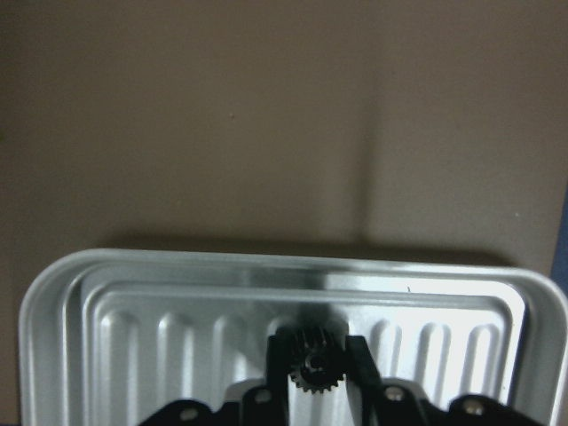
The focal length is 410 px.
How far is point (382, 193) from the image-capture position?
15.4 cm

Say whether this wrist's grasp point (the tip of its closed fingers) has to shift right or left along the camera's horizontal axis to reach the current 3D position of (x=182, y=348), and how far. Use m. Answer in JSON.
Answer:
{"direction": "left", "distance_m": 0.051}

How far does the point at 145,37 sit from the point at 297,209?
7.8 centimetres

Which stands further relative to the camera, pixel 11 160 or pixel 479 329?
pixel 479 329

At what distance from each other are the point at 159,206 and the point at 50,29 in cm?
6.7

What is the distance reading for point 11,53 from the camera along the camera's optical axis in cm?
13.4

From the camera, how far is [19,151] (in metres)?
0.14

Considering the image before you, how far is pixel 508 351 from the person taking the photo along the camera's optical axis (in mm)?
168

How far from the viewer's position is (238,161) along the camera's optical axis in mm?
147

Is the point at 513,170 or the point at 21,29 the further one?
the point at 513,170

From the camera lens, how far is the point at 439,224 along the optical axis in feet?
0.52

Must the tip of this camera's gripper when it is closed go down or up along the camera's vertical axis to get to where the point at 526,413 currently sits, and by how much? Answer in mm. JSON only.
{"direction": "down", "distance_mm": 26}

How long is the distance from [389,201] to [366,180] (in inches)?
0.46

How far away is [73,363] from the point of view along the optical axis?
0.15m

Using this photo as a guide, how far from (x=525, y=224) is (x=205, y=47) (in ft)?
0.45

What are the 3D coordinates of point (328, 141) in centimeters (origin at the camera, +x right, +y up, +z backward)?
(1.5, 2.6, -14.9)

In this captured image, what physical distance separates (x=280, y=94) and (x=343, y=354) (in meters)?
0.09

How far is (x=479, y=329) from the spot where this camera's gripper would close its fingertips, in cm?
6.7

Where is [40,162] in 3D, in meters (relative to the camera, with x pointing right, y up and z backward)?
(-0.084, 0.017, -0.141)

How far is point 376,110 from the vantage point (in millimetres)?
149

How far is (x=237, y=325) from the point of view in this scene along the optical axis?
0.16 m

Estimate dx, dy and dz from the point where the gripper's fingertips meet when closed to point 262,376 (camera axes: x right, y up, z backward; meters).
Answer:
(-0.021, -0.006, 0.000)

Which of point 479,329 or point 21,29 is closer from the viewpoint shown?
point 21,29

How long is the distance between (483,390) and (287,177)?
12.0cm

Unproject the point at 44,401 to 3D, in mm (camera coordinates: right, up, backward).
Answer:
(-86, -68, -147)
